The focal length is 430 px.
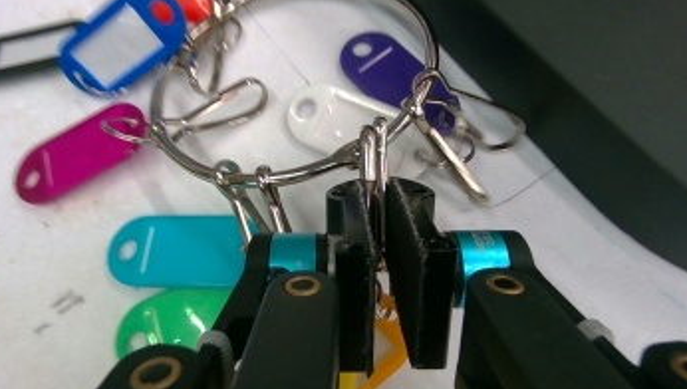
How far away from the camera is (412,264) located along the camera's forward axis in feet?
0.269

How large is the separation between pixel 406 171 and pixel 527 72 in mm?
44

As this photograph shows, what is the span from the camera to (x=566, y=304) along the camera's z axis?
0.235 ft

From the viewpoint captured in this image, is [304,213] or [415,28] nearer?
[304,213]

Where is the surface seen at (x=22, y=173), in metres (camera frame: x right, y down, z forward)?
(-0.104, -0.007, 0.136)

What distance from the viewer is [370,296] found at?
7.8cm

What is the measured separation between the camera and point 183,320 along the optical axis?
119 millimetres

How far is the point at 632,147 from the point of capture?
0.350ft

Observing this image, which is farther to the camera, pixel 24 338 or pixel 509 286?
pixel 24 338

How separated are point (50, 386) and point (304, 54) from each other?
0.129 meters

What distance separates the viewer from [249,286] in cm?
7.8

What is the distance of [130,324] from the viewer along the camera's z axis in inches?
4.70

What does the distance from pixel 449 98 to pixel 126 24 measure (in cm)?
10.4

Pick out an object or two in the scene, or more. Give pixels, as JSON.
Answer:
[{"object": "key ring", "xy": [298, 82]}]

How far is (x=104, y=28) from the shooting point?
133 mm

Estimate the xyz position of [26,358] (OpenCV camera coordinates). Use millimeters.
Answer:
(-91, 47, 120)

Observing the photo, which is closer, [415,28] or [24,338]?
[24,338]

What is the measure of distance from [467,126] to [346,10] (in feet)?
0.204
